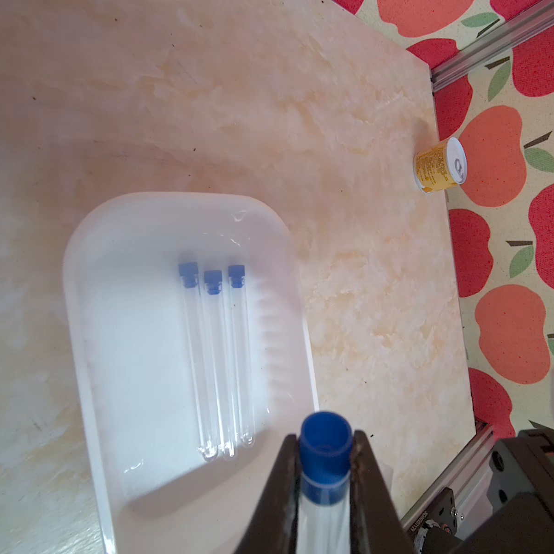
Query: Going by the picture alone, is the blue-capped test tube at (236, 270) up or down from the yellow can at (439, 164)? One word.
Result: down
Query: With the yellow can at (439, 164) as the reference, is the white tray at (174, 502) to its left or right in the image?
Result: left
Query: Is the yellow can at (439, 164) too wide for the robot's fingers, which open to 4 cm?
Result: yes
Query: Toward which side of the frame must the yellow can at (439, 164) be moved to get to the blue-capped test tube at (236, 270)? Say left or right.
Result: left
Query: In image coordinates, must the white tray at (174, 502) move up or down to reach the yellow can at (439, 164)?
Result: up
